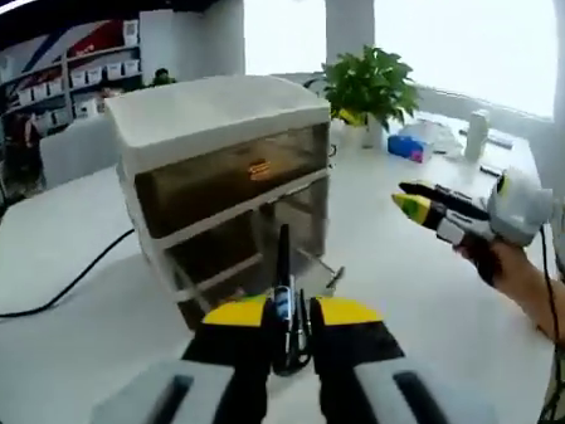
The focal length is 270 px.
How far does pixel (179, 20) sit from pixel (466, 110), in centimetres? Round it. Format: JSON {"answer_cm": 511}
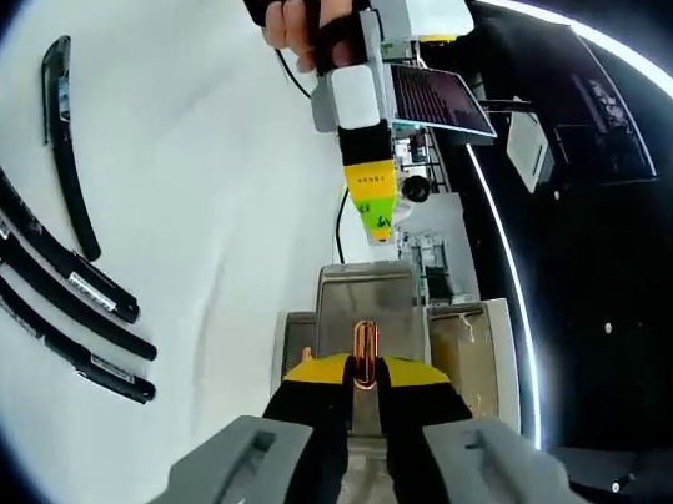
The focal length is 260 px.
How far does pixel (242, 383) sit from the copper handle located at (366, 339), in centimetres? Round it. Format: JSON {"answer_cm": 13}
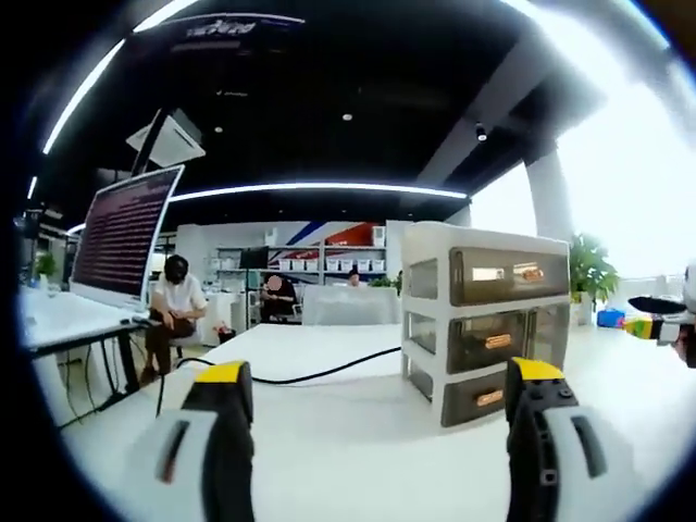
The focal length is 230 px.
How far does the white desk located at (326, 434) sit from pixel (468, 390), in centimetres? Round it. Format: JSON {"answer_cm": 17}
